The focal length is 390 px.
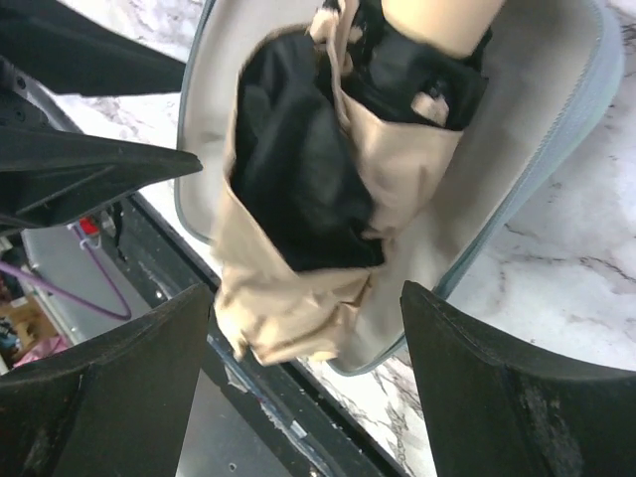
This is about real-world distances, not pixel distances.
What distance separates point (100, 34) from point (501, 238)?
187mm

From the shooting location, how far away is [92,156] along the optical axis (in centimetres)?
15.1

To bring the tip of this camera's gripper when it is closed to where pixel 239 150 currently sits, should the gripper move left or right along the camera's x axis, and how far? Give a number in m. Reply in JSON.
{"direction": "left", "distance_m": 0.020}

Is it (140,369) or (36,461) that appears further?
(140,369)

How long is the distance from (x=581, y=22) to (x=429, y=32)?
48 millimetres

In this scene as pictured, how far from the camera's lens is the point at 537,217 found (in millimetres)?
151

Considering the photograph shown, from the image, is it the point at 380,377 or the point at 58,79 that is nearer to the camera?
the point at 58,79

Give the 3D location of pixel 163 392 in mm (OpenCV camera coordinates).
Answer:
(-42, 40, 103)

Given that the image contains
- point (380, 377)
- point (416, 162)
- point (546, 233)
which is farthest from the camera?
point (380, 377)

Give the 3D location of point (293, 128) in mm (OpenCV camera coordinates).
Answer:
(-7, -31, 108)

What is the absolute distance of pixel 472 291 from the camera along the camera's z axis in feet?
0.595

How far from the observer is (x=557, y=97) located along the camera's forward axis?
4.95 inches

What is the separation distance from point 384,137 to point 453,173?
0.057m

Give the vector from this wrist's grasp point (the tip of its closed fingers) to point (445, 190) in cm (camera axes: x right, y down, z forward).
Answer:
(5.6, -4.0, 0.8)

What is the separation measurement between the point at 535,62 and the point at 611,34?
23 millimetres

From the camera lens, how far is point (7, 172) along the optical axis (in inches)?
6.22

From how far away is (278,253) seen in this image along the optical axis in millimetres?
139

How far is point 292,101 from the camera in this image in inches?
4.24

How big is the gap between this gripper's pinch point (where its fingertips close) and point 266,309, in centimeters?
2.1

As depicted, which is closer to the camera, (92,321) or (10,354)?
(92,321)

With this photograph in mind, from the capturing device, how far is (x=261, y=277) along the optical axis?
0.153 meters

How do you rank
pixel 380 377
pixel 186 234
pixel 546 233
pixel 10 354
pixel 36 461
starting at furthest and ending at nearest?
pixel 10 354
pixel 186 234
pixel 380 377
pixel 546 233
pixel 36 461

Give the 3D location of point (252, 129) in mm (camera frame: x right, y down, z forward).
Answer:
(-21, -35, 123)

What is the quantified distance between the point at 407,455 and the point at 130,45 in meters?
0.282

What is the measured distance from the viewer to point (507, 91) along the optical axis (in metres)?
0.136

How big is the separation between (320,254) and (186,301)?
48 millimetres

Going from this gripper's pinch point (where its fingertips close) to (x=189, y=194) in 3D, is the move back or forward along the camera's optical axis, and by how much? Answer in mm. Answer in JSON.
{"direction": "forward", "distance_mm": 58}
